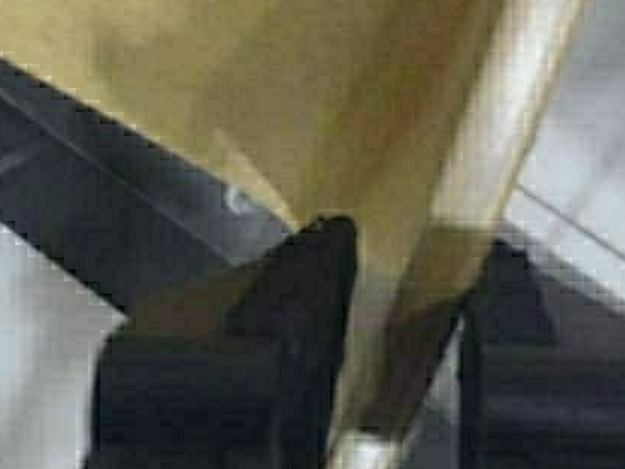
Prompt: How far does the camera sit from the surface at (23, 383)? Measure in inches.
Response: ~37.9 inches.

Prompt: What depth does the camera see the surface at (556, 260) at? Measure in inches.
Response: ~39.4 inches.

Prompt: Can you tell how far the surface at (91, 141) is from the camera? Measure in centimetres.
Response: ~121.2 centimetres.

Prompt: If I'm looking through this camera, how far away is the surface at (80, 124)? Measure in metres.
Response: ~1.207 metres.

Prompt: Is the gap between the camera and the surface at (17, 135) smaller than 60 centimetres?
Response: Nope.

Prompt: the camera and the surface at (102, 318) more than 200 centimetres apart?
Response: Nope.

